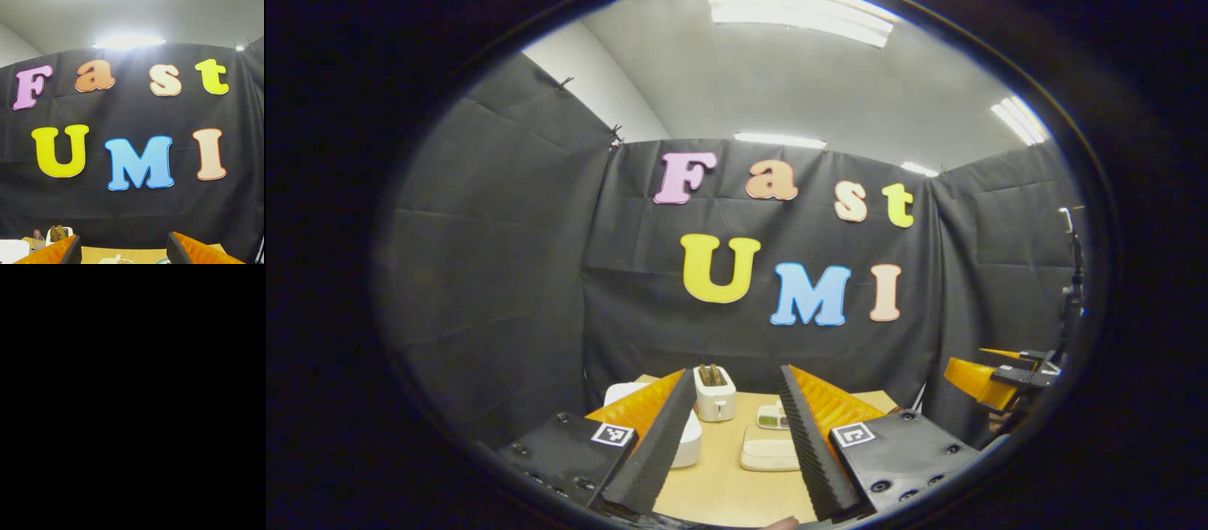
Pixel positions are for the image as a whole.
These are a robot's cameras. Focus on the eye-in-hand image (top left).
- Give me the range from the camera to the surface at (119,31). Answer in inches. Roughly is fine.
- Around 93 inches.
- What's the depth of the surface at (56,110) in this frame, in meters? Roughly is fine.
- Around 0.96 meters.
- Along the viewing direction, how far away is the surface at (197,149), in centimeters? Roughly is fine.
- Around 94 centimeters.
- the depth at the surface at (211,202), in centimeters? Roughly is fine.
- Around 86 centimeters.
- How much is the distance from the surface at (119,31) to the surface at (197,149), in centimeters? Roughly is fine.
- Around 233 centimeters.
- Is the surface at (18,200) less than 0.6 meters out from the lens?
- No.
